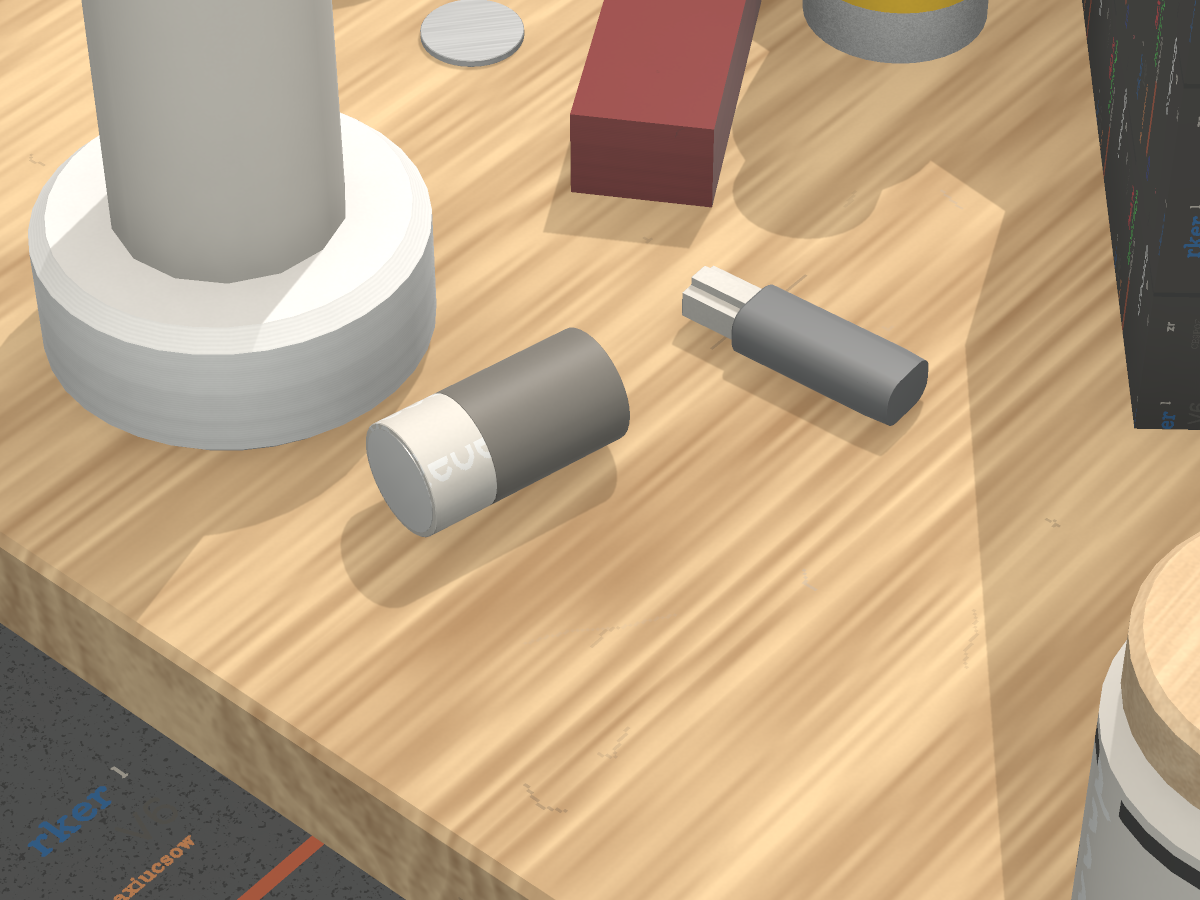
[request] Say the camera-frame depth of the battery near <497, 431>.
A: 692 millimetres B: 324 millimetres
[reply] A
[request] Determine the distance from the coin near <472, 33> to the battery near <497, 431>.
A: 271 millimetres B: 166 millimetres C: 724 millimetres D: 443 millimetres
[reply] B
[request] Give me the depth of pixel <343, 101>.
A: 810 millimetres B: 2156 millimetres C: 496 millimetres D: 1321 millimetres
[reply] A
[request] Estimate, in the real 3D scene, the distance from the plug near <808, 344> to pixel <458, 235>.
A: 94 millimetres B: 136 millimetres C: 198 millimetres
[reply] A
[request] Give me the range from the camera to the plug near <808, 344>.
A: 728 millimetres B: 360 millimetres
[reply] A
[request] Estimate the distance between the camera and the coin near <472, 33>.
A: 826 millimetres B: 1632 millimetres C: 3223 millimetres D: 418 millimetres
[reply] A
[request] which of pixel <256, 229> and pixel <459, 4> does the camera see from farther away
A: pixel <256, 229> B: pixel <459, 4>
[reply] B
